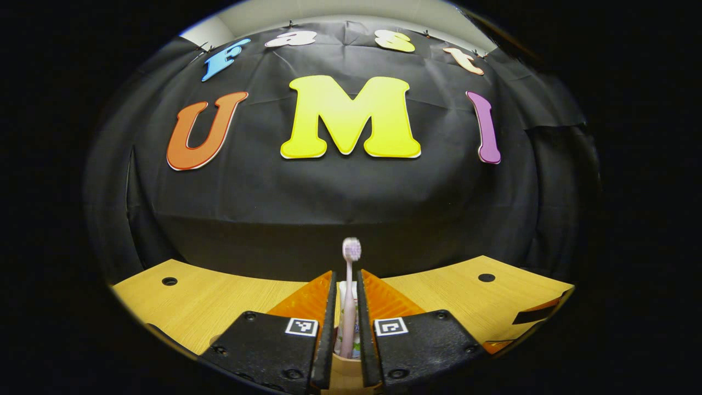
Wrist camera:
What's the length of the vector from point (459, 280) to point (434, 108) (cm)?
57.2 cm
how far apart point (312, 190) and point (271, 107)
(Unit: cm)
29.9 cm
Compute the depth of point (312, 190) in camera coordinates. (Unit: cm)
39.1 cm
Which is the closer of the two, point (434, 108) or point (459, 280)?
Point (459, 280)
